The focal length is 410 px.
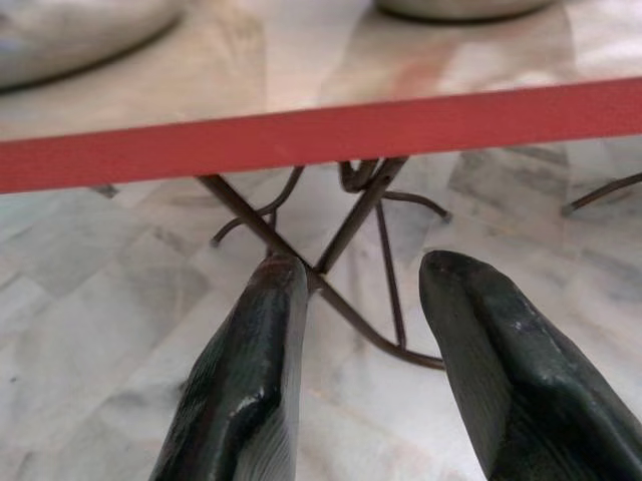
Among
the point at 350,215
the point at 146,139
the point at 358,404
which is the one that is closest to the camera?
the point at 146,139

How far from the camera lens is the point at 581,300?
883 mm

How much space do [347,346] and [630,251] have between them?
72.2cm

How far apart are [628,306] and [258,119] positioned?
3.391ft

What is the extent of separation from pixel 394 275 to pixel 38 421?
0.828 m

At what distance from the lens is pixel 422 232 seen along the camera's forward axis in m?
1.073

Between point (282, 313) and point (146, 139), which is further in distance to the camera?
point (146, 139)

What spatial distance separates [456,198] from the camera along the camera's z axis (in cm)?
115.8

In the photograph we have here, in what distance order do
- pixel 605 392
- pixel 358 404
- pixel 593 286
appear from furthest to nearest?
pixel 593 286, pixel 358 404, pixel 605 392

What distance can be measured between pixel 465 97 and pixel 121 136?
92 mm

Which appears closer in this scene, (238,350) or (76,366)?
(238,350)

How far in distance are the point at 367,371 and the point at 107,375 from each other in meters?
0.569

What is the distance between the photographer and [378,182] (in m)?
0.475

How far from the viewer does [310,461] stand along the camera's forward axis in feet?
2.363

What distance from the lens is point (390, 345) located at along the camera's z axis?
67.8cm

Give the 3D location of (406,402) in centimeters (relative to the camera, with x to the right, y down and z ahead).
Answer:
(16.8, 31.7, 77.5)

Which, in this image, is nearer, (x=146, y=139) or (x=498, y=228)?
(x=146, y=139)

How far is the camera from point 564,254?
3.187 feet

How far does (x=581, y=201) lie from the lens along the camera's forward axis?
107.1 cm

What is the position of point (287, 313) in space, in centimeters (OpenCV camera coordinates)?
(-0.6, 1.3, 7.0)

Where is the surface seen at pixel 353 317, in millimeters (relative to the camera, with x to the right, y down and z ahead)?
(52, 122, 619)

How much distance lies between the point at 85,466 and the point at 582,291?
43.22 inches

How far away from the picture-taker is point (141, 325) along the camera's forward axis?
0.958 metres
